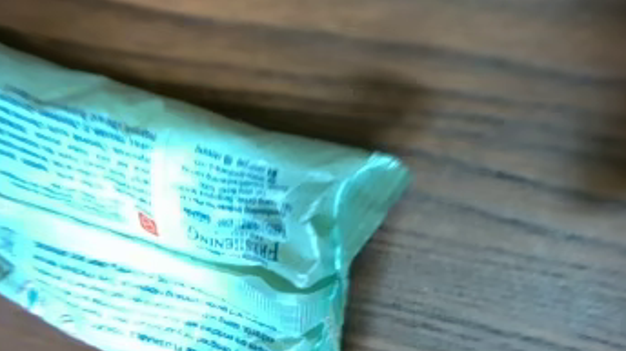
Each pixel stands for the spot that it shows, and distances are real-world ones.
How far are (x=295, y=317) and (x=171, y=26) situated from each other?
2.70 inches

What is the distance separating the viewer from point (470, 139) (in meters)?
0.114

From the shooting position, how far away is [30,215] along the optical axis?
13.9cm

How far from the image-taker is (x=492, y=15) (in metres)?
0.102

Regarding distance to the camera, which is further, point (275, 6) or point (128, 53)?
point (128, 53)

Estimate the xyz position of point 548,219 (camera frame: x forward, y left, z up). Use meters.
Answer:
(0.114, -0.047, -0.009)

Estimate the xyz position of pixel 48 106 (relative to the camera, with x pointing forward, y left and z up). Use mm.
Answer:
(126, 55, 14)

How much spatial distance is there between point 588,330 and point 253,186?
0.250 feet

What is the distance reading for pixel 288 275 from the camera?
11.9cm

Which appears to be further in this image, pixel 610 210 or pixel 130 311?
pixel 130 311

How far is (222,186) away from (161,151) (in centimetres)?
1.4

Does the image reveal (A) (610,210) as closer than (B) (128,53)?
Yes

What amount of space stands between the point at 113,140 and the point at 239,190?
0.094ft

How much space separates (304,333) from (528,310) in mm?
49

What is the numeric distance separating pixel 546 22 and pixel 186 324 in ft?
0.319

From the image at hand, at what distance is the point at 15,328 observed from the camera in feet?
0.713

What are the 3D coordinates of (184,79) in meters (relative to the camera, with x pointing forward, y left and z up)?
(0.137, 0.029, 0.022)

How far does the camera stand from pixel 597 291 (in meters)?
0.116

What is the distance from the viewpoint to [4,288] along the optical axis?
0.157 meters

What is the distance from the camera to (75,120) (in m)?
0.124

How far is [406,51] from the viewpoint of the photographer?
11.2cm
